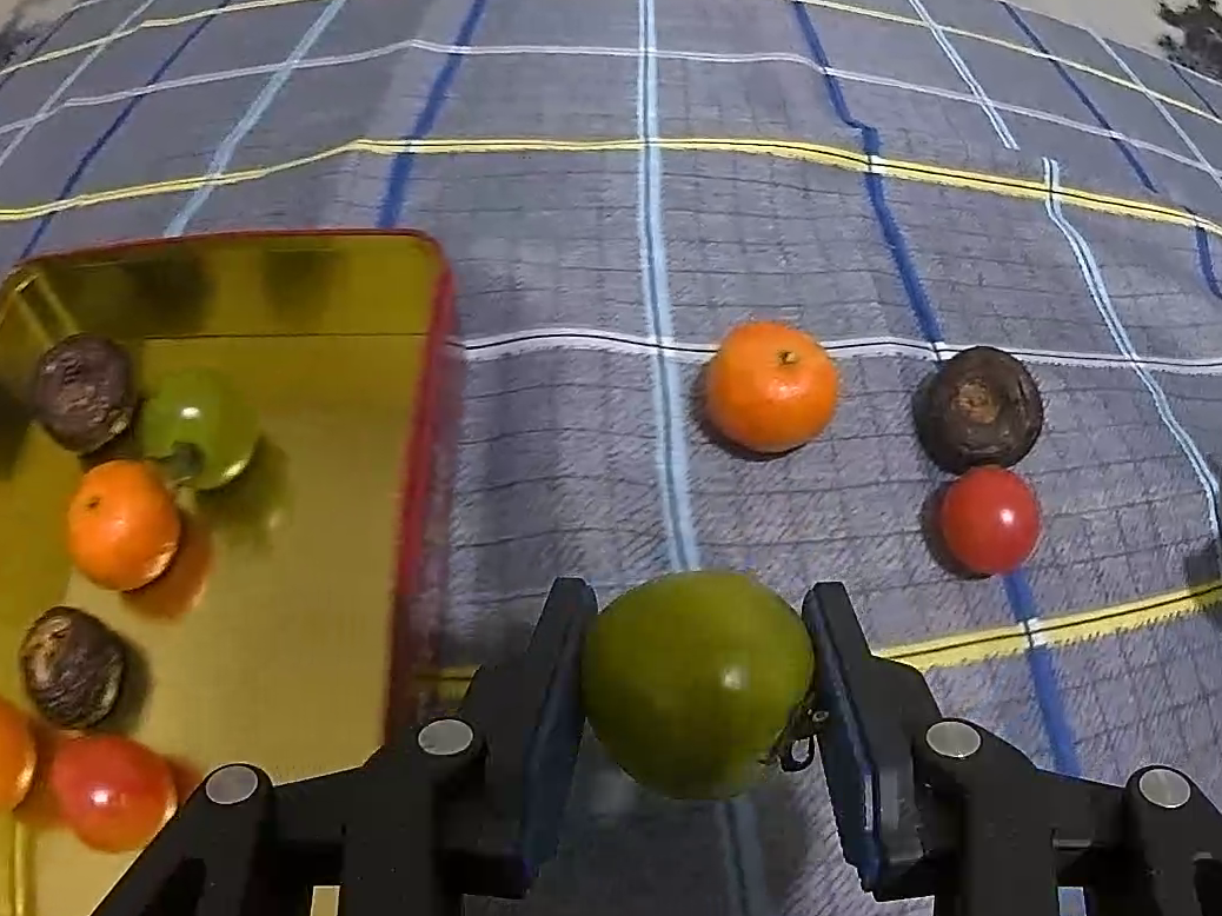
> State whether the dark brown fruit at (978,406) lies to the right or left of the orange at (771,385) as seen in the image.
right
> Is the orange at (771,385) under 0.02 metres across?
No
